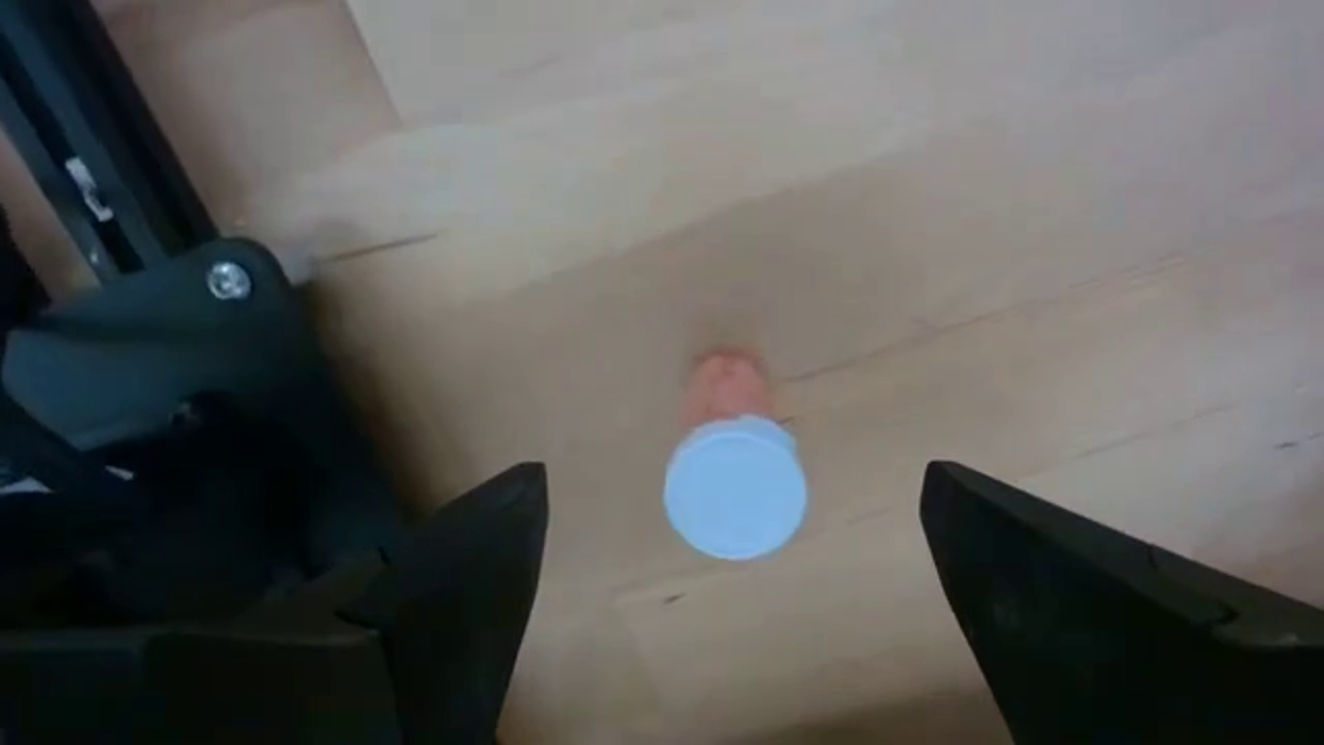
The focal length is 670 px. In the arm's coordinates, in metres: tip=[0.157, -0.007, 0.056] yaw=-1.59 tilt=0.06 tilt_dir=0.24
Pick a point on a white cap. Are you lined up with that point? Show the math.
White cap: pixel (737, 487)
Where the gripper would land: (725, 463)
Gap right in the image ≈ 0.002 m
Gap up in the image ≈ -0.005 m
Image right, in the arm's axes = (cos(yaw), sin(yaw)) = (cos(-1.59), sin(-1.59)) = (-0.019, -1.000)
Image up, in the arm's axes = (-sin(yaw), cos(yaw)) = (1.000, -0.019)
Move = gap right × image right + gap up × image up = 0.002 × (-0.019, -1.000) + (-0.005) × (1.000, -0.019) = (-0.005, -0.002) m
New position = tip + move = (0.157, -0.007) + (-0.005, -0.002) = (0.152, -0.009) m
Length of the move = √((-0.005)² + (-0.002)²) = 0.005 m
Lined up (within 0.02 m)? 0.005 < 0.02, so yes
